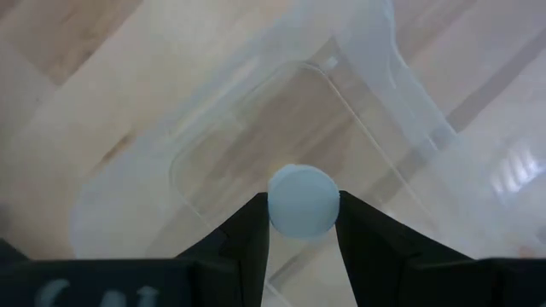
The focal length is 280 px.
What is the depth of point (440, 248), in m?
0.061
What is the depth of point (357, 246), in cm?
8.1
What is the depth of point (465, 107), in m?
0.181
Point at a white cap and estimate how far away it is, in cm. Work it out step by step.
Location: (302, 188)
Endpoints: (303, 165), (303, 238)
Span in pixels = 238 − 165 = 73 px
True span ≈ 2.7 cm
Distance from the camera = focal length × true span / span in pixels = 280 × 2.7 / 73 = 10.4 cm
